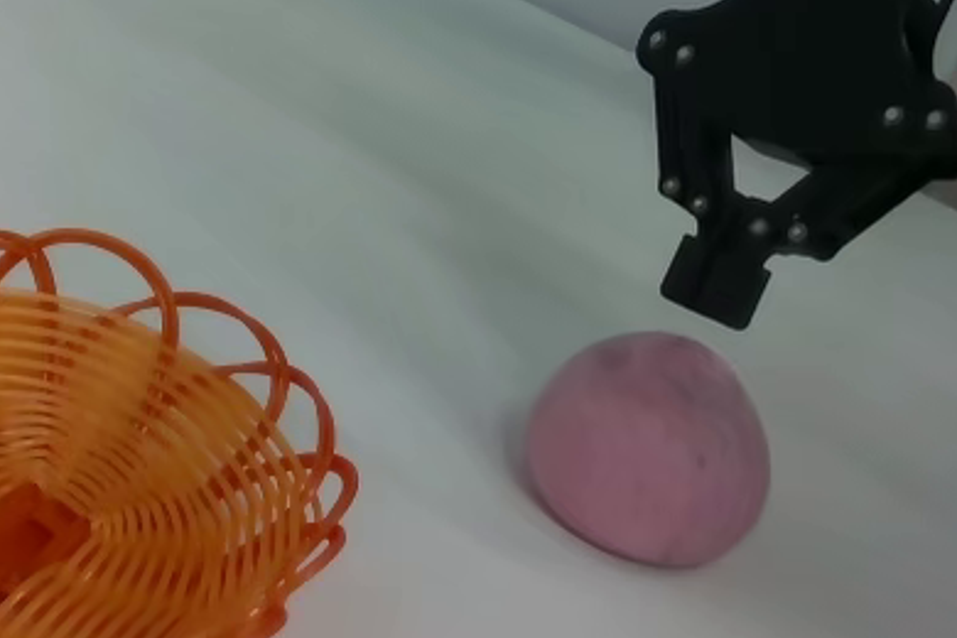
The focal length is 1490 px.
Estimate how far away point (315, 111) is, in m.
0.60
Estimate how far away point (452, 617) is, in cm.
34.6
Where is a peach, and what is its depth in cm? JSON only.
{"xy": [651, 445], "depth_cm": 38.1}
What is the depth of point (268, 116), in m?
0.58
